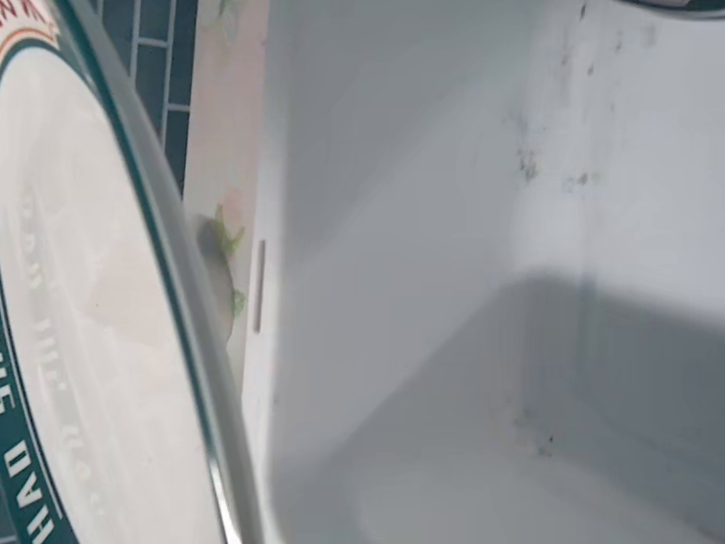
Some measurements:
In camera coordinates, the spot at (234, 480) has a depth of 8.0 cm.
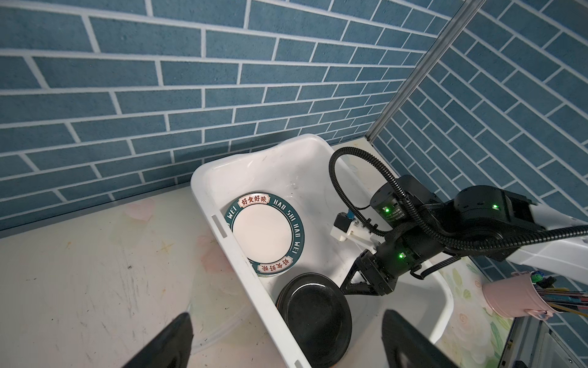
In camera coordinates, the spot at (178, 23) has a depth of 26.4 cm.
